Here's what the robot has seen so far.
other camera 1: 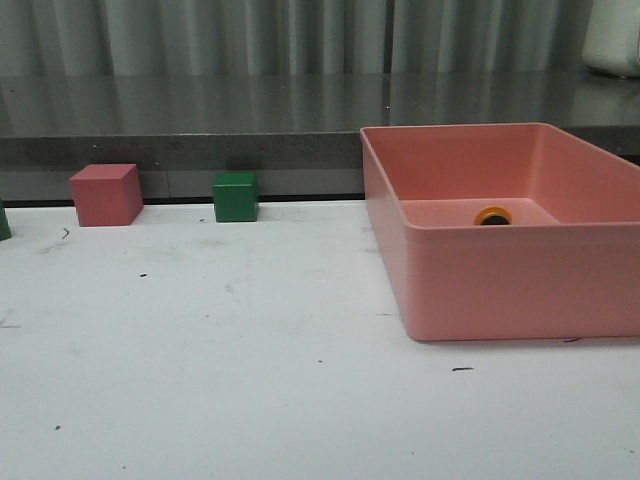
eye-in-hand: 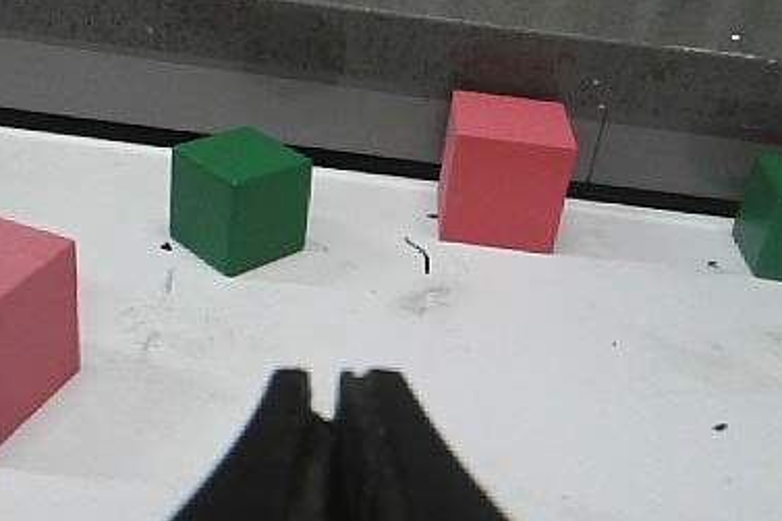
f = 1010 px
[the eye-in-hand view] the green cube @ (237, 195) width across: 0.066 m
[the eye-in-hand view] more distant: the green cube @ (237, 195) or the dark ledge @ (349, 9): the dark ledge
